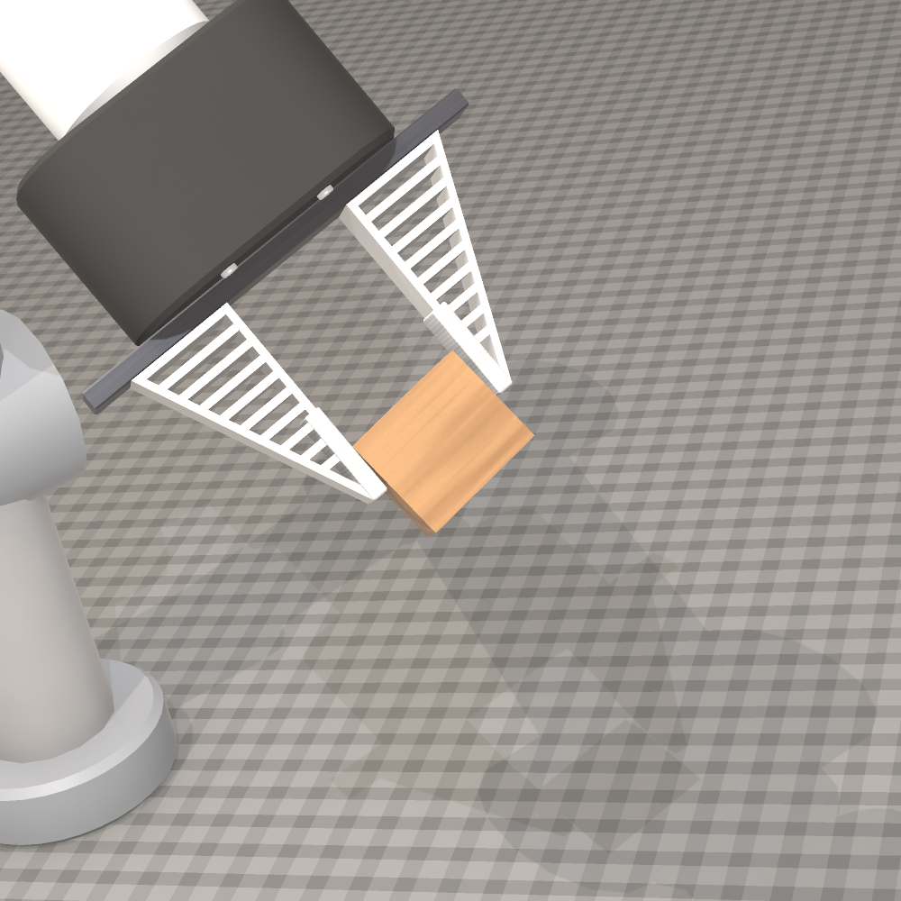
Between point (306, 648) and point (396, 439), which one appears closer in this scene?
point (396, 439)

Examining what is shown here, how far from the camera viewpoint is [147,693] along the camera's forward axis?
3.629ft

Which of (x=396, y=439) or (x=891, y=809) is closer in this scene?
(x=396, y=439)

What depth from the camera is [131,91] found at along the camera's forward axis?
58.7 centimetres

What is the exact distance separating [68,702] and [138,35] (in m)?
0.540

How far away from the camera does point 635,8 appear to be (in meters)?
2.010

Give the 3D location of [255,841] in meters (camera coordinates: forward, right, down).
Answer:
(1.040, -0.092, 0.184)

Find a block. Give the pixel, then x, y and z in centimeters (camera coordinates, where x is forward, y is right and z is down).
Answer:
[441, 443], at (61.0, -0.2, -0.2)

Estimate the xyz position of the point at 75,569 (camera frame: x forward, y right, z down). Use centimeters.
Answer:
(130.5, -22.1, 7.0)

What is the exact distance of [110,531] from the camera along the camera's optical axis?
4.392 ft

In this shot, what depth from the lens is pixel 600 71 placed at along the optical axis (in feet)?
6.169

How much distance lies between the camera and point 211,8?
229.4 cm

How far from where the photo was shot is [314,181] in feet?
1.945

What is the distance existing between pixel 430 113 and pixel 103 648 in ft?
2.175

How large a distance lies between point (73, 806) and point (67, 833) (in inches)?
0.61

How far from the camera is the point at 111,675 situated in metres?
1.128

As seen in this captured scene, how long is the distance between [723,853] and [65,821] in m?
0.319

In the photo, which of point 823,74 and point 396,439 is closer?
point 396,439
